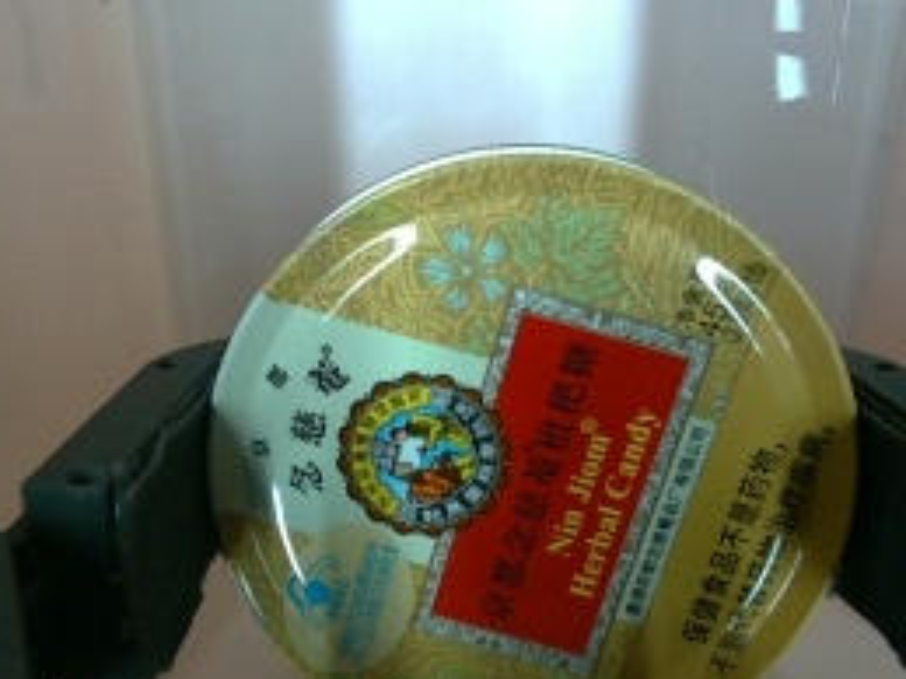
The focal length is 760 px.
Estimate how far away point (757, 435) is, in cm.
7.1
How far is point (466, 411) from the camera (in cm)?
7.1
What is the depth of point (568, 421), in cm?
7.0
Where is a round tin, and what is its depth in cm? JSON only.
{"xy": [533, 411], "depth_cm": 7.0}
